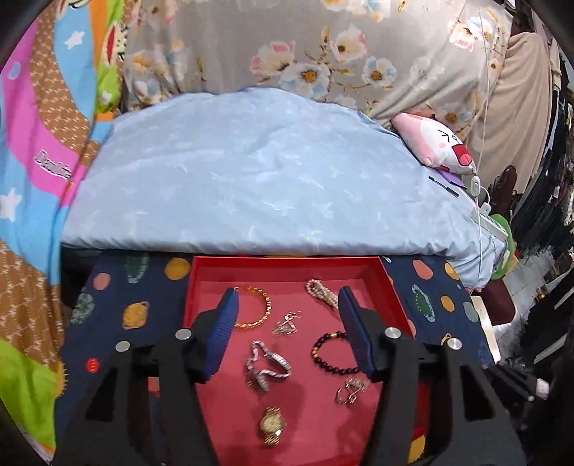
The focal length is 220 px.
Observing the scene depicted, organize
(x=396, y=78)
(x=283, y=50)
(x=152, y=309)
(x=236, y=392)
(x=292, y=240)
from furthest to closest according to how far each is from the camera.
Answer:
(x=396, y=78), (x=283, y=50), (x=292, y=240), (x=152, y=309), (x=236, y=392)

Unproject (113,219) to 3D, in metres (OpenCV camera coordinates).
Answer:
(-0.263, -0.020, 0.257)

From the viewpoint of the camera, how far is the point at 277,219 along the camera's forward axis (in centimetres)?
32.4

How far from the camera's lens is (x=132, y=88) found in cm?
61.2

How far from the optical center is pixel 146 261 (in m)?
0.269

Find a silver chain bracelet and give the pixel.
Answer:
(266, 367)

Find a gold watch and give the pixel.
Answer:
(272, 425)

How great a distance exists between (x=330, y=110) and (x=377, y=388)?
98.3cm

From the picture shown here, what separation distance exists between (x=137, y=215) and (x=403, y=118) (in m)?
1.070

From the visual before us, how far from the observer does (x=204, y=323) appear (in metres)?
0.084

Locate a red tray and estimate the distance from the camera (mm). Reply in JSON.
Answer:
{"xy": [287, 267], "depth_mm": 268}

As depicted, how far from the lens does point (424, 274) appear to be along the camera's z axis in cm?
34.0

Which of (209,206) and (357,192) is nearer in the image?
(209,206)

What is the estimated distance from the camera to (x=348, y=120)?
0.843 m

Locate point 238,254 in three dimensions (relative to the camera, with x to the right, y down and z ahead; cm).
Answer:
(-6.4, 2.8, 28.3)

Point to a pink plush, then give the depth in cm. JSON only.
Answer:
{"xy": [434, 143], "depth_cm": 70.7}

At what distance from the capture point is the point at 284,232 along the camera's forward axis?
1.007 feet

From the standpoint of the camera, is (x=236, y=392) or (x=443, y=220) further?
(x=443, y=220)

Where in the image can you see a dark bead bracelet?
[328, 353]

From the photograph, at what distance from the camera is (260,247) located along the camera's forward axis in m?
0.286

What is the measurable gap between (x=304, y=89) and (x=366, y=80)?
28.7 centimetres

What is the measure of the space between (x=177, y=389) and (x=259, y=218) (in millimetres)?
279

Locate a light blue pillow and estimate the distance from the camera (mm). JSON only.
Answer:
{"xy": [251, 172], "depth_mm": 405}
